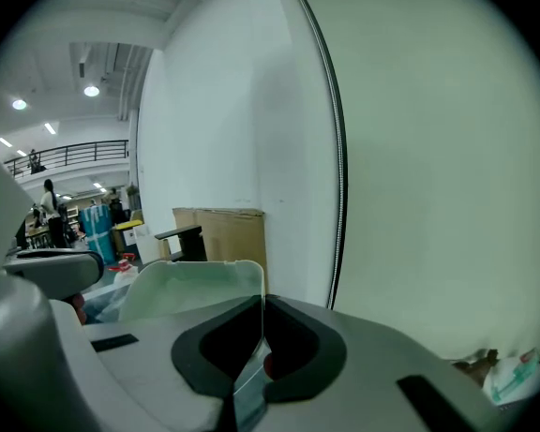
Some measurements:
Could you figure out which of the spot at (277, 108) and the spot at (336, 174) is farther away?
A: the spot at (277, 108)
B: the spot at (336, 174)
B: the spot at (336, 174)
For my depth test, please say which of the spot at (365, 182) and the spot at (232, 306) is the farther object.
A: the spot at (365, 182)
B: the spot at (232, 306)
A: the spot at (365, 182)
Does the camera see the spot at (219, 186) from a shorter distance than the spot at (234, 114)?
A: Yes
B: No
B: No
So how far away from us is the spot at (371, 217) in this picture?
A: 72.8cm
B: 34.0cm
B: 34.0cm
